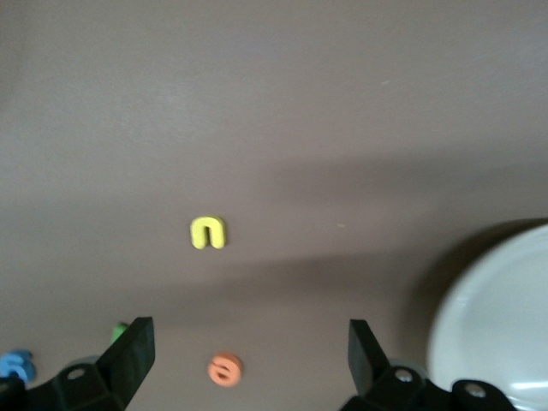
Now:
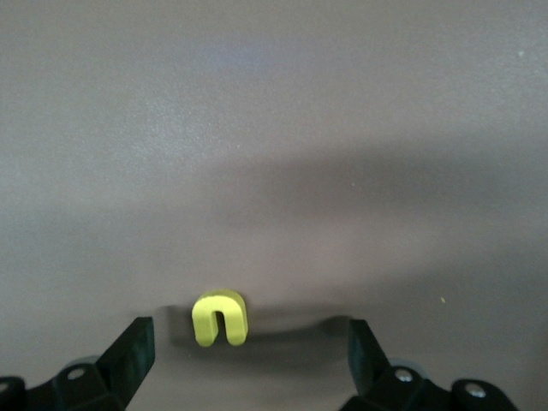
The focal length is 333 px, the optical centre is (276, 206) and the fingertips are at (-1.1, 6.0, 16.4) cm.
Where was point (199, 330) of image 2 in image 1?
[194, 238]
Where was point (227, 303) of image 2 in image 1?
[213, 222]
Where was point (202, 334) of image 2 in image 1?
[196, 240]
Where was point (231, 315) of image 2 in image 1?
[215, 229]
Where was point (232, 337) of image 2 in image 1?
[215, 243]
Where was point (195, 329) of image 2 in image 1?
[192, 236]
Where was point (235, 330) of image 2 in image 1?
[218, 238]
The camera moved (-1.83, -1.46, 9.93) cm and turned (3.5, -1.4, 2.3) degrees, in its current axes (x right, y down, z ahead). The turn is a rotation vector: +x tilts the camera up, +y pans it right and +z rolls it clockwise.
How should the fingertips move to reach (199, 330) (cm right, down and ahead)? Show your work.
Match in image 1: (194, 238)
Lens distortion: small
With the camera's turn undone = (194, 238) rotated by (-3.5, 1.4, -2.3) degrees = (204, 262)
Disparity in y = 262 - 330 = -68 px
Pixels from centre = 262 - 206 = 56 px
Depth = (focal length · move down - pixels from centre · move ahead) / disparity = (333 · (-1.46) - 56 · 9.93) / (-68) = (-486.18 - 556.08) / (-68) = -1042.26 / (-68) = 15.3 cm
Right of the camera = (x - centre x) · depth / focal length = (199 - 276) · 15.3 / 333 = -3.5 cm
Down from the camera = (y - centre y) · depth / focal length = (330 - 206) · 15.3 / 333 = 5.7 cm
Offset = (right, down, depth) - fingertips = (-3.5, 5.7, 15.3) - (-1.1, 6.0, 16.4) = (-2.4, -0.3, -1.1) cm
Between the fingers? maybe
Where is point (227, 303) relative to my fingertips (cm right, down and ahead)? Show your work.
Match in image 1: (213, 222)
Lens distortion: small
With the camera's turn undone = (213, 222) rotated by (-3.5, 1.4, -2.3) degrees = (222, 245)
Disparity in y = 245 - 303 = -58 px
Pixels from centre = 245 - 206 = 39 px
Depth = (focal length · move down - pixels from centre · move ahead) / disparity = (333 · (-1.46) - 39 · 9.93) / (-58) = (-486.18 - 387.27) / (-58) = -873.45 / (-58) = 15.1 cm
Right of the camera = (x - centre x) · depth / focal length = (227 - 276) · 15.1 / 333 = -2.2 cm
Down from the camera = (y - centre y) · depth / focal length = (303 - 206) · 15.1 / 333 = 4.4 cm
Offset = (right, down, depth) - fingertips = (-2.2, 4.4, 15.1) - (-1.1, 6.0, 16.4) = (-1.1, -1.6, -1.3) cm
Between the fingers? maybe
